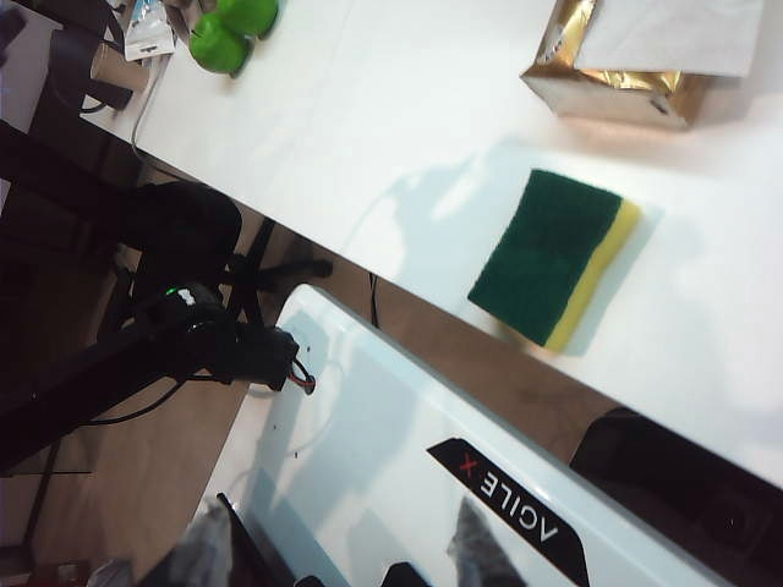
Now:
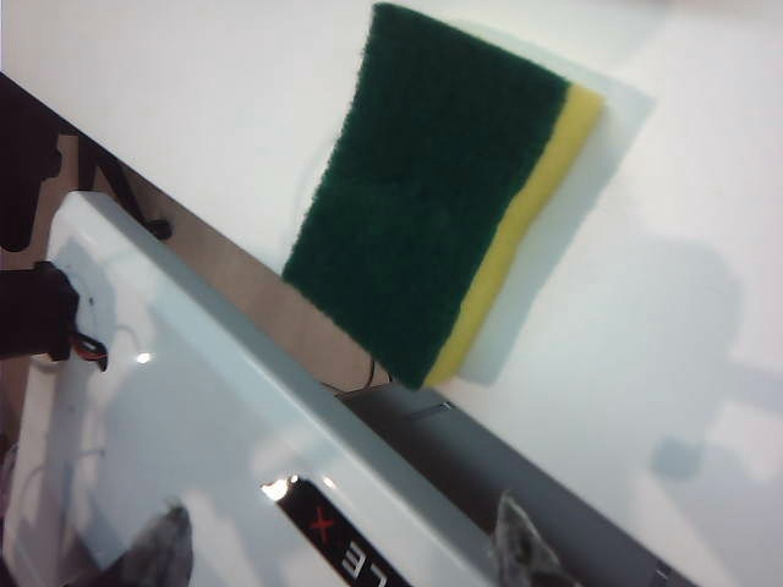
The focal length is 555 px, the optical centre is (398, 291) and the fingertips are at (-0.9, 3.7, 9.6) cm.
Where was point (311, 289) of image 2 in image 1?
[484, 302]
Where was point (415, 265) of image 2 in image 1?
[544, 284]
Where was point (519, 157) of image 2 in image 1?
[600, 229]
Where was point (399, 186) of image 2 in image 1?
[538, 248]
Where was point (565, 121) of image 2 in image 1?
[621, 212]
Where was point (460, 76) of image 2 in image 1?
[572, 197]
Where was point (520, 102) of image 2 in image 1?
[600, 206]
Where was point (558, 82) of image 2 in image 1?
[617, 197]
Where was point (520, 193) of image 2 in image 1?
[600, 246]
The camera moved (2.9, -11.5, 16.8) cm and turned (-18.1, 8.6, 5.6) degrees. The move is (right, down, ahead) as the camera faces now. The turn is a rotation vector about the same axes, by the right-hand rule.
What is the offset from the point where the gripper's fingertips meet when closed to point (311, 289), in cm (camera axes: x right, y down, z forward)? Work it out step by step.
In image 1: (484, 302)
Lens distortion: small
Without the rotation = (484, 302) rotated by (18.1, -8.6, -5.6) degrees = (393, 118)
Disparity in y = 118 - 289 = -171 px
Pixels from centre = 118 - 291 = -173 px
Depth = (focal length × move down - pixels from centre × move ahead) / disparity = (555 × (-11.5) - (-173) × 16.8) / (-171) = (-6382.5 - (-2906.4)) / (-171) = -3476.1 / (-171) = 20.3 cm
Right of the camera = (x - centre x) × depth / focal length = (311 - 398) × 20.3 / 555 = -3.2 cm
Down from the camera = (y - centre y) × depth / focal length = (289 - 291) × 20.3 / 555 = -0.1 cm
Offset = (right, down, depth) - fingertips = (-3.2, -0.1, 20.3) - (-0.9, 3.7, 9.6) = (-2.3, -3.8, 10.7) cm
If I closed now, would that point be between the fingertips? no
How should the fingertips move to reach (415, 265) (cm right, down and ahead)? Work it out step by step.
In image 1: (544, 284)
Lens distortion: small
Without the rotation = (544, 284) rotated by (18.1, -8.6, -5.6) degrees = (453, 94)
Disparity in y = 94 - 265 = -171 px
Pixels from centre = 94 - 291 = -197 px
Depth = (focal length × move down - pixels from centre × move ahead) / disparity = (555 × (-11.5) - (-197) × 16.8) / (-171) = (-6382.5 - (-3309.6)) / (-171) = -3072.9 / (-171) = 18.0 cm
Right of the camera = (x - centre x) × depth / focal length = (415 - 398) × 18.0 / 555 = 0.6 cm
Down from the camera = (y - centre y) × depth / focal length = (265 - 291) × 18.0 / 555 = -0.8 cm
Offset = (right, down, depth) - fingertips = (0.6, -0.8, 18.0) - (-0.9, 3.7, 9.6) = (1.5, -4.5, 8.4) cm
If I closed now, would that point be between the fingertips? no
